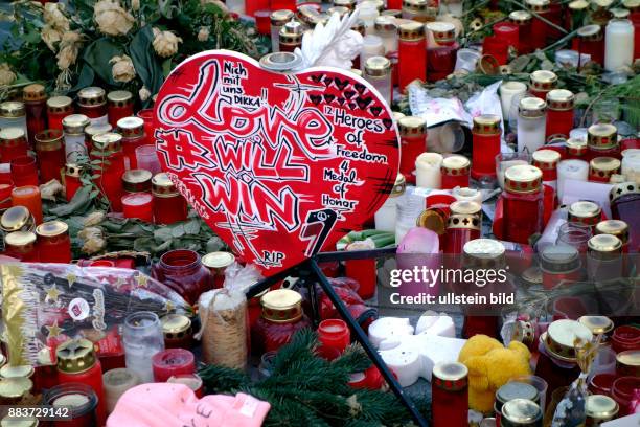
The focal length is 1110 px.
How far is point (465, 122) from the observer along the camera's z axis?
9.94ft

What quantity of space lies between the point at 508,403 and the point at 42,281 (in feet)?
2.94

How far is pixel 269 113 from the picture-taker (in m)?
1.98

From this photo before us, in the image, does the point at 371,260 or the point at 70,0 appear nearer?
the point at 371,260

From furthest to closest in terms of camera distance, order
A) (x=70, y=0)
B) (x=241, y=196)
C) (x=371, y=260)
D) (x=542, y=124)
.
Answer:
1. (x=70, y=0)
2. (x=542, y=124)
3. (x=371, y=260)
4. (x=241, y=196)

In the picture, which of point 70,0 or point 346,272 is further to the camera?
point 70,0

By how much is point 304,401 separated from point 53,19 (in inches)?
71.2

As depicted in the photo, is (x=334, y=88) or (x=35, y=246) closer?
(x=334, y=88)

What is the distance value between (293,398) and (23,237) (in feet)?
2.72

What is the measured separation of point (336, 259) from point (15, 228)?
80 cm

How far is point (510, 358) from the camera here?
1.99m

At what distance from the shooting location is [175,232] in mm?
2627

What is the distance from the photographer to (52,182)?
285 centimetres

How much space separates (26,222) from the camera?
247 centimetres

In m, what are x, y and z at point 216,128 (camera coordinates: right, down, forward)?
(-0.19, -0.15, 2.02)

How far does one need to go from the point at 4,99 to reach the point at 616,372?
1976 millimetres

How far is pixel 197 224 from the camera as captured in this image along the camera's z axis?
8.74ft

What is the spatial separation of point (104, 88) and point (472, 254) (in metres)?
1.49

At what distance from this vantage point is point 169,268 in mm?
2293

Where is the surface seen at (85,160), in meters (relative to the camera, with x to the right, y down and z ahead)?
(-0.59, -0.13, 2.80)

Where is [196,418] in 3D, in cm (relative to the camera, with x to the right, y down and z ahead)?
(-19, 32, 172)

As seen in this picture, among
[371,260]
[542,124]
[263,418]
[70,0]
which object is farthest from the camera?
[70,0]

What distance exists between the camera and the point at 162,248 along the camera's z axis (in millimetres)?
2564
